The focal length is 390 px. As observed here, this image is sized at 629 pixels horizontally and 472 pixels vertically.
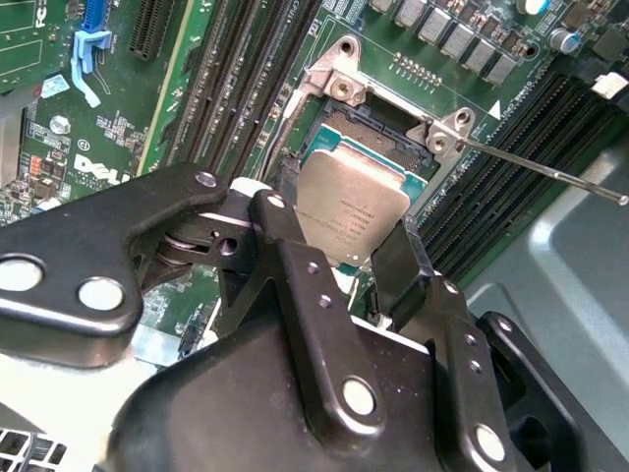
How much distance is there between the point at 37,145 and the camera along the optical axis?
17.0cm

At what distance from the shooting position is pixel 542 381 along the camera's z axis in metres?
0.10

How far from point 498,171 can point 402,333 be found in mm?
94

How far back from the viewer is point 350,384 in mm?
62

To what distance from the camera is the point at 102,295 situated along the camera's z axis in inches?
2.34

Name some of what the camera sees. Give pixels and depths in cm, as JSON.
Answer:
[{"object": "cpu", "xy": [352, 207], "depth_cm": 14.7}]

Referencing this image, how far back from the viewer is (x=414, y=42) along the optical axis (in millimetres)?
145

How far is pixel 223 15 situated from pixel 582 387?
0.19 m

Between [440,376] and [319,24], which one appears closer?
[440,376]

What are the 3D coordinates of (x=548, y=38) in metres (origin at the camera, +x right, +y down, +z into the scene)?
(0.088, -0.073, 0.143)

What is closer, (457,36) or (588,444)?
(588,444)

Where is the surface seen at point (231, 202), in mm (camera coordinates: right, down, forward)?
(-23, -9, 110)

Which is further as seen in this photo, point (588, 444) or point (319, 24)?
point (319, 24)

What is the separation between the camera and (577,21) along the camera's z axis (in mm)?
139

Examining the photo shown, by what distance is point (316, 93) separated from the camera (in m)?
0.15

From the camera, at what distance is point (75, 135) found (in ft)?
0.55

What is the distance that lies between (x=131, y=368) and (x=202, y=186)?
5.2 centimetres

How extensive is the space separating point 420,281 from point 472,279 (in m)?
0.10
